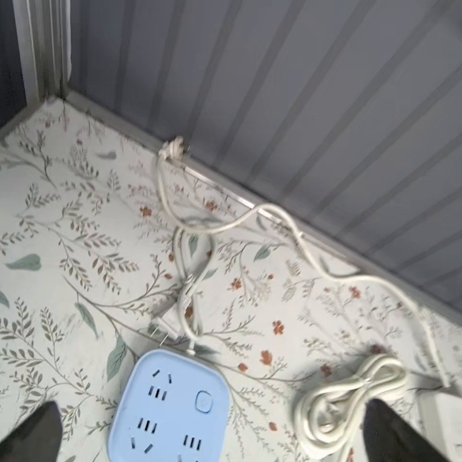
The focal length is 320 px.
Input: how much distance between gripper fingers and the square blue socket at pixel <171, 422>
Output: Measured at the fingertips, my distance to the square blue socket at pixel <171, 422> is 0.220 m.
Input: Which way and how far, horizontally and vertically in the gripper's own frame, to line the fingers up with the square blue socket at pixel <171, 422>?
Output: In the gripper frame, pointing the fingers straight at the square blue socket at pixel <171, 422> calls for a shift of 0.033 m to the left and 0.179 m down.
